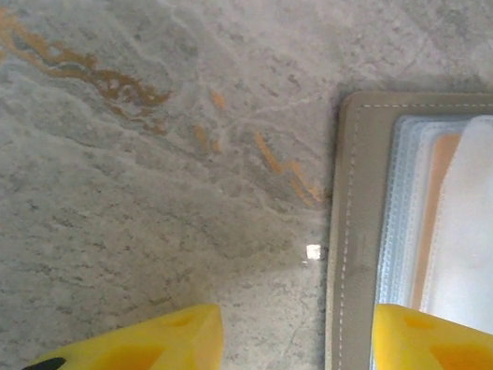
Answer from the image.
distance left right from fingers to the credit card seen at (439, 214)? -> 4.3 cm right
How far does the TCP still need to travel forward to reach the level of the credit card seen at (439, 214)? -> 2.8 cm
